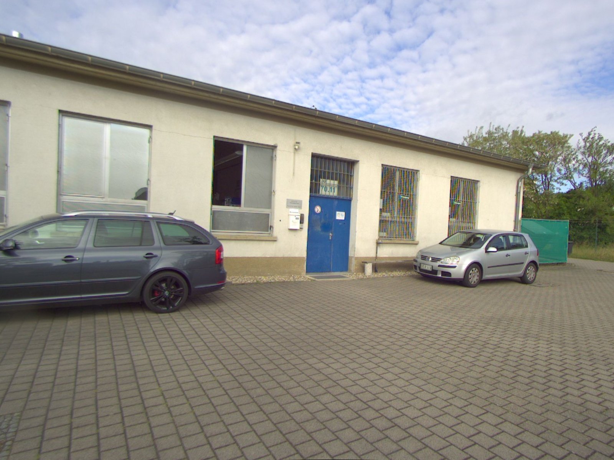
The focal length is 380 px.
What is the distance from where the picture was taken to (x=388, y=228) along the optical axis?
11.8 meters

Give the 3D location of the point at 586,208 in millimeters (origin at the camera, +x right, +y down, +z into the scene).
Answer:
(28900, -2141, 37066)

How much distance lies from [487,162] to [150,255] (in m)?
12.6

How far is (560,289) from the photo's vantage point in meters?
9.52

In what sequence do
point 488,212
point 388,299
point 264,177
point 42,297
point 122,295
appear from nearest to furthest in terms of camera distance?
1. point 42,297
2. point 122,295
3. point 388,299
4. point 264,177
5. point 488,212

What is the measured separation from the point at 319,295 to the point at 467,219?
858cm

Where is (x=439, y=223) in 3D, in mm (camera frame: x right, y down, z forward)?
(4602, -214, 12805)

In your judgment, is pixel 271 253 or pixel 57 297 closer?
pixel 57 297

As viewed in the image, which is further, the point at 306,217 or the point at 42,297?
the point at 306,217

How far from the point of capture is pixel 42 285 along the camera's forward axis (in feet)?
17.1

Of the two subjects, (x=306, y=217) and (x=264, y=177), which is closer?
(x=264, y=177)

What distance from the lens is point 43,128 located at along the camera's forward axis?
7490 mm

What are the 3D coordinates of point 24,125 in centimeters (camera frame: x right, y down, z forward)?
(-515, -183, 734)

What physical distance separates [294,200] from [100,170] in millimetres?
4387

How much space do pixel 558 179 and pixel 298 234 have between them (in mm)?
39722

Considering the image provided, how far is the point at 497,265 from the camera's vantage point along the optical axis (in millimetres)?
9987

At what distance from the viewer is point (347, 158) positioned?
36.7 ft

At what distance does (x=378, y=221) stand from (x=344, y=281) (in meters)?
3.15

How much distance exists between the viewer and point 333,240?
11.1 m

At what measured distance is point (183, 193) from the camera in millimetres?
8723

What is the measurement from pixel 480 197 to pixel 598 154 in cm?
3069

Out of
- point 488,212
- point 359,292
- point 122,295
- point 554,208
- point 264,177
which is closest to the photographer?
point 122,295

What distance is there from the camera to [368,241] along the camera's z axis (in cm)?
1137
